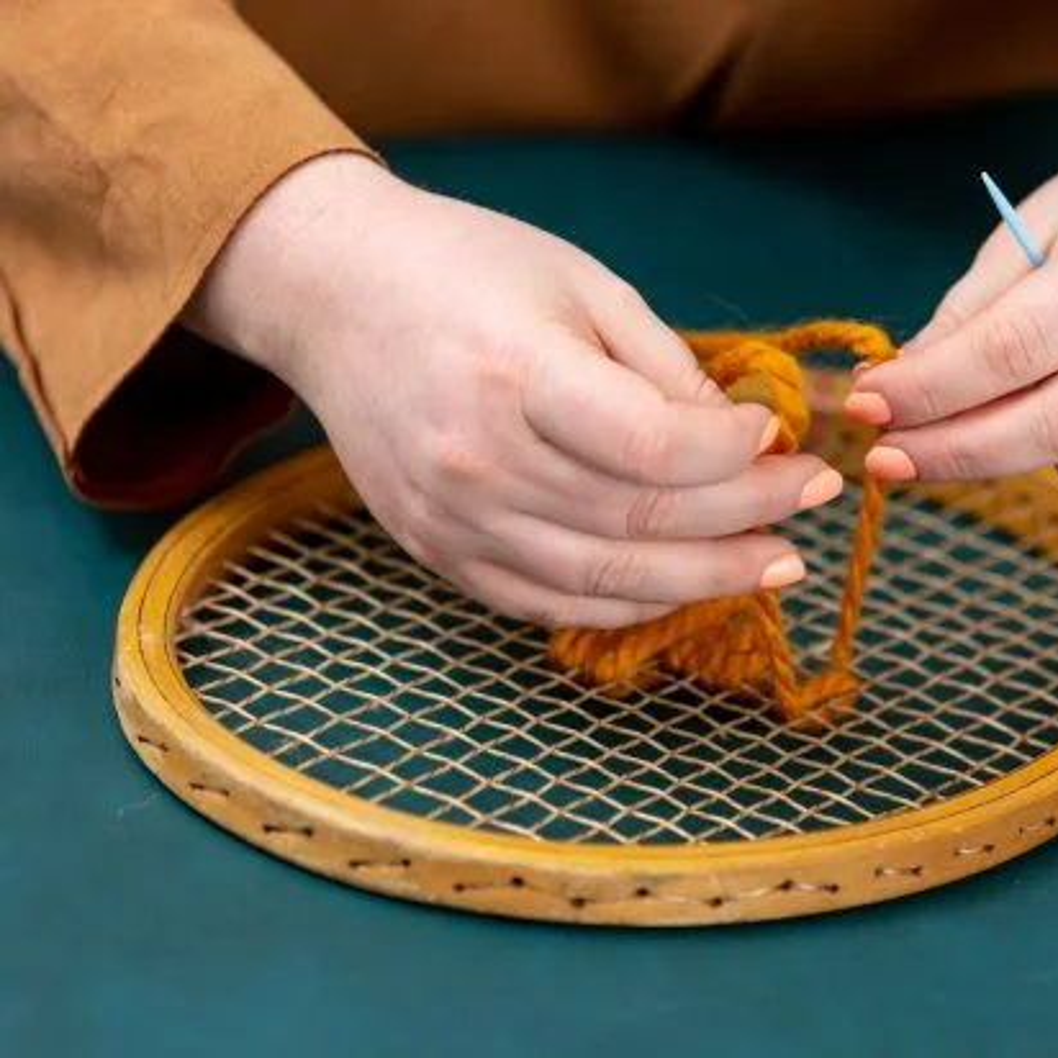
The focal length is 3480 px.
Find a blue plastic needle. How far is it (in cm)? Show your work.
Location: (1013, 222)
Opposite edges: (982, 173), (1041, 265)
Apparent size = √((1041 − 982)² + (265 − 173)²) = 109 px
Real size ≈ 2.5 cm
Distance = focal length × real size ÷ apparent size = 3480 × 2.5 ÷ 109 = 79.8 cm
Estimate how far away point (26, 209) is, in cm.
88.8
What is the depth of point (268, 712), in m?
0.81
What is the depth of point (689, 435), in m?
0.75
